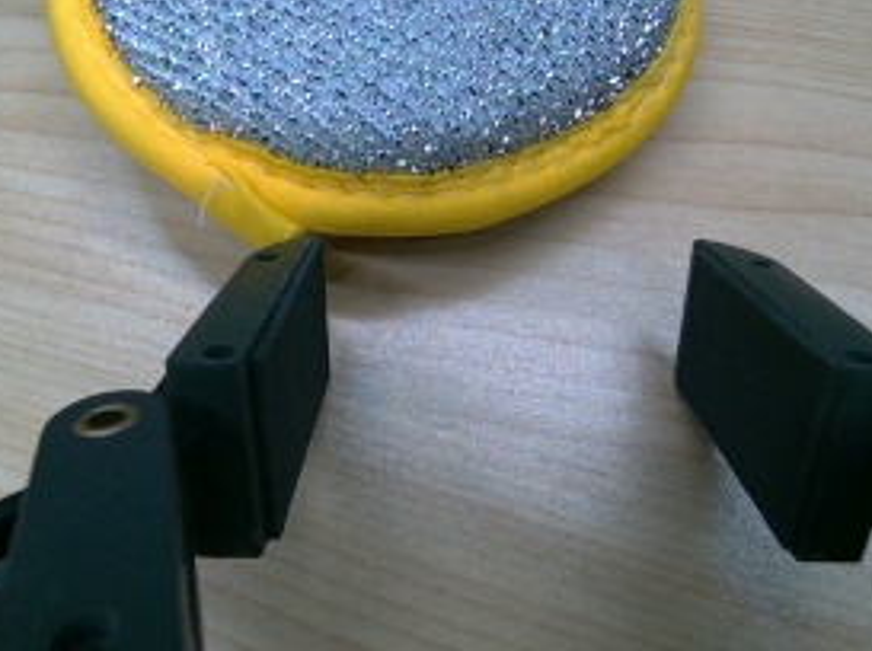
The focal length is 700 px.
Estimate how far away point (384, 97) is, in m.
0.108
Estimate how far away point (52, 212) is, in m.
0.123
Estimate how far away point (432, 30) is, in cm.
11.3
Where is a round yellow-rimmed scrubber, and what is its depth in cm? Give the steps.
Position in the image: (378, 59)
Endpoints: (65, 65), (691, 65)
Apparent size = 691 - 65 = 626 px
Physical size ≈ 10.7 cm
Depth = focal length · physical size / apparent size = 700 · 10.7 / 626 = 12.0 cm
